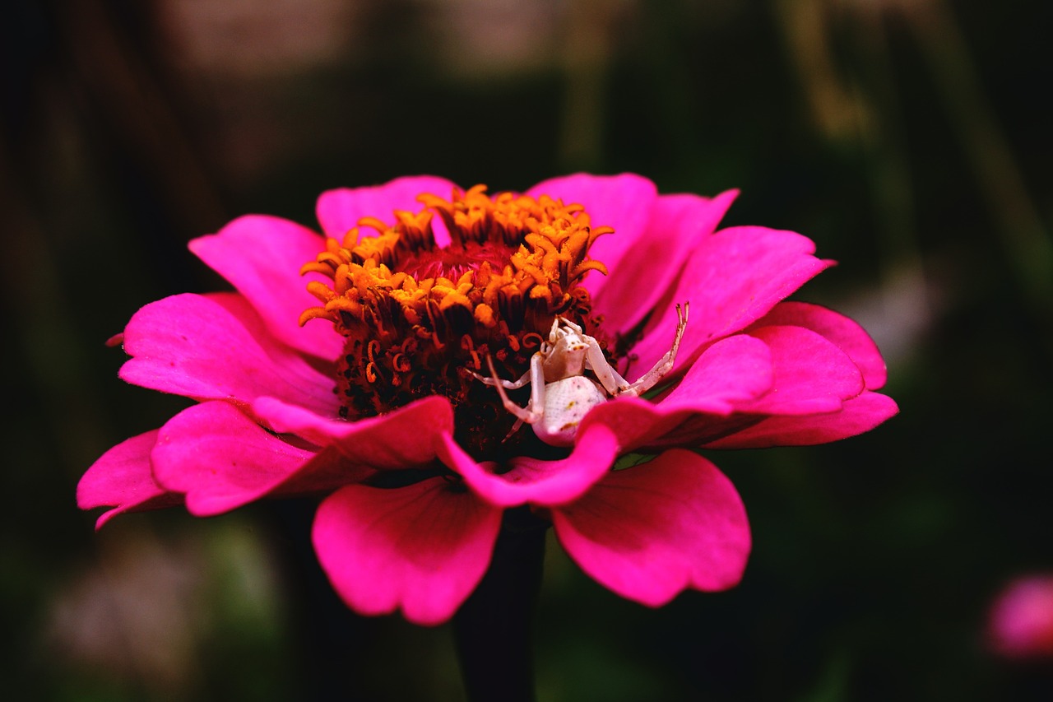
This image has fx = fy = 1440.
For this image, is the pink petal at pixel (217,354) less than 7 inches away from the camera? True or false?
True.
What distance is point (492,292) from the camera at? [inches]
Point (492,292) is at a depth of 3.8 inches.
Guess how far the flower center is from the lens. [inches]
By my estimate, the flower center is 3.7 inches from the camera.
